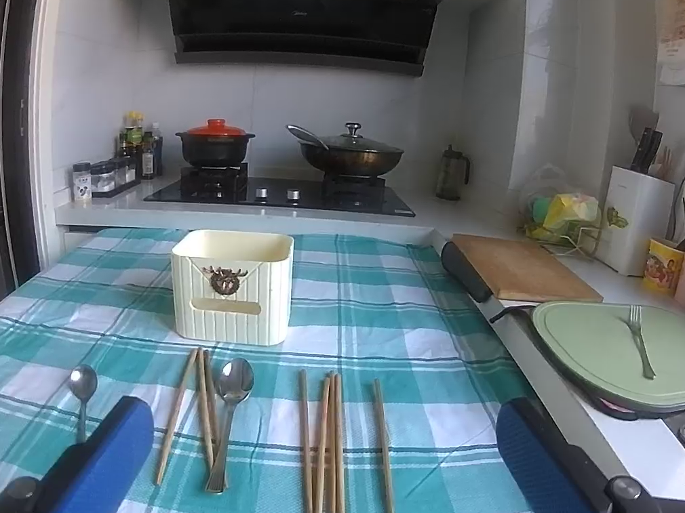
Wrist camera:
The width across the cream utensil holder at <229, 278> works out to 0.161 metres.
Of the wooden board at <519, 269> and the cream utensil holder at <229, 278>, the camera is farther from the wooden board.
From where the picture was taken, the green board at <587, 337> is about 0.484 metres away.
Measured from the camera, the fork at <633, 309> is 0.542 metres away.
